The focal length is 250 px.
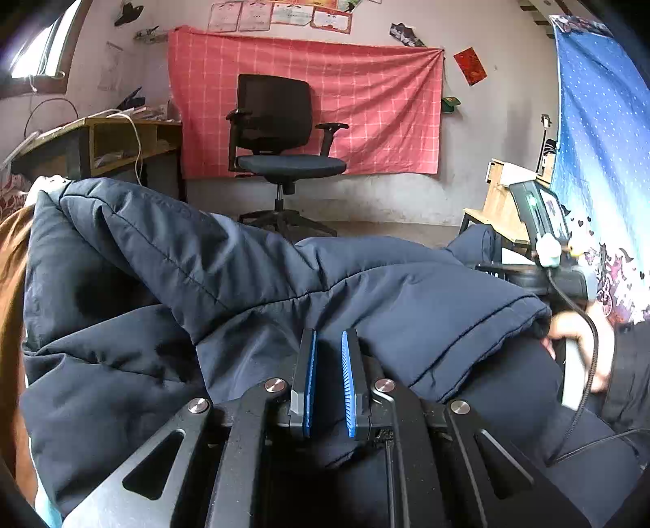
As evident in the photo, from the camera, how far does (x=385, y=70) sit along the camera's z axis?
1237mm

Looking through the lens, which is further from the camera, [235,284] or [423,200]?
[423,200]

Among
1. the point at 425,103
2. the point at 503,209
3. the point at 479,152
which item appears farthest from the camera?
the point at 479,152

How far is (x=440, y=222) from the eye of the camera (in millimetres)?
2025

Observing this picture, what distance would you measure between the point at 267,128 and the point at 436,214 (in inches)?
60.77

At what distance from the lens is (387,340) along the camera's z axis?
10.8 cm

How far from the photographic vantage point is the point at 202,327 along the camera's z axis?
0.11 metres

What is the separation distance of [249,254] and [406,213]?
1.96 meters

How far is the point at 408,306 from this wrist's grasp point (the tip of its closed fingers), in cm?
4.6

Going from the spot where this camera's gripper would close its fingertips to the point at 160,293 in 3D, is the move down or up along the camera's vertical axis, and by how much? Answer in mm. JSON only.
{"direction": "up", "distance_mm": 24}

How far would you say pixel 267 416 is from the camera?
6.0cm

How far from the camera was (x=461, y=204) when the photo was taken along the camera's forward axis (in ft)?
6.45

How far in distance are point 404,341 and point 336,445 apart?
0.178 ft

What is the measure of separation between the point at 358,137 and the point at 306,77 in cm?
53.4

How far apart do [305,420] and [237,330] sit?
0.06 metres

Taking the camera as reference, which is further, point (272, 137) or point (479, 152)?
point (479, 152)

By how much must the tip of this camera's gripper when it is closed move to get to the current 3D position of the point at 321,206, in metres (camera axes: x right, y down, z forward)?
(-0.048, -0.499, 1.560)

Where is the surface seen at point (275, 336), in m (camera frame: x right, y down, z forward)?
(-0.023, 0.029, 0.107)

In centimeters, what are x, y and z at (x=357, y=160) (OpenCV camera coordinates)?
(19.9, -76.1, 154.9)

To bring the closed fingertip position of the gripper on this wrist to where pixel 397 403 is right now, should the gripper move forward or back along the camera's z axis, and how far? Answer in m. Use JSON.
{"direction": "back", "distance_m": 0.067}

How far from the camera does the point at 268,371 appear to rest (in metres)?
0.09

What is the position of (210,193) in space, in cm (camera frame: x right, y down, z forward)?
(-75.9, -51.3, 141.5)

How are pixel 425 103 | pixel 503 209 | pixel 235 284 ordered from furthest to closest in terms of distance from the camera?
pixel 425 103, pixel 503 209, pixel 235 284

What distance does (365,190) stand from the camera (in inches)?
67.41

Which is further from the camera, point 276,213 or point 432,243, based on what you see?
point 432,243

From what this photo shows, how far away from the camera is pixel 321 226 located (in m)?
1.39

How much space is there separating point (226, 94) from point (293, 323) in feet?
4.99
